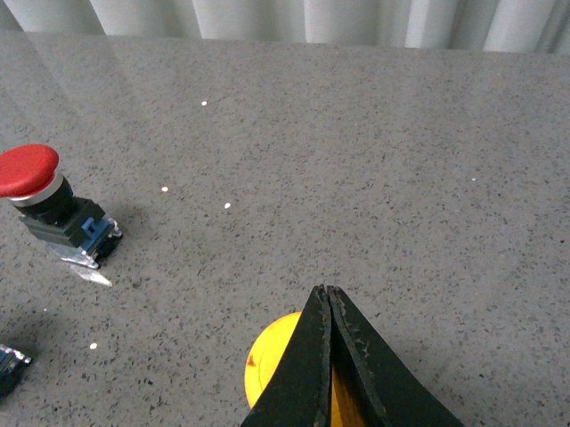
> How far back from the lens is the spot at (443, 84)? A rough figure will do. Tell me briefly.
Somewhere near 13 inches.
> Checking: how far is the spot at (449, 88) from my camera right now? A rough figure will do. Tell me briefly.
Around 13 inches.
> What's the distance from my viewpoint to the spot at (153, 101)? A rough figure will do. Tell me briefly.
About 14 inches from the camera.
> Tell me the distance from the viewpoint to the spot at (354, 140). A rough figure will do. Tell me briefly.
It's 11 inches away.
> For this photo, is the spot at (361, 53) or the spot at (517, 187) closer to the camera? Tell me briefly.
That would be the spot at (517, 187).
> If I drew a straight line from the spot at (153, 101) to the spot at (42, 121), how long would it be? A rough figure will do. Tell me briefly.
Approximately 5 inches.
> how far away is the spot at (449, 88) from the spot at (354, 140)
A rough figure will do. Tell me briefly.
Just about 4 inches.
> How far away from the viewer does the spot at (42, 121) sit? A rough figure will do. Tell me briefly.
Depth: 14 inches.
